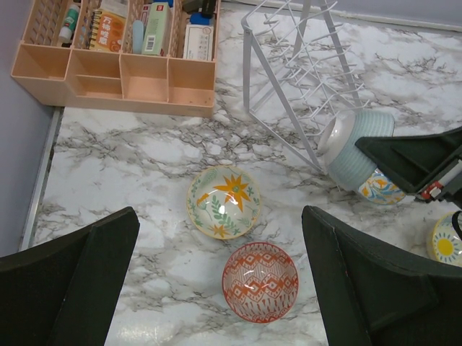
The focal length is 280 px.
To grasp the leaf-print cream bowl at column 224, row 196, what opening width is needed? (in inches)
4.7 in.
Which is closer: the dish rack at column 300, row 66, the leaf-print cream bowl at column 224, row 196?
The leaf-print cream bowl.
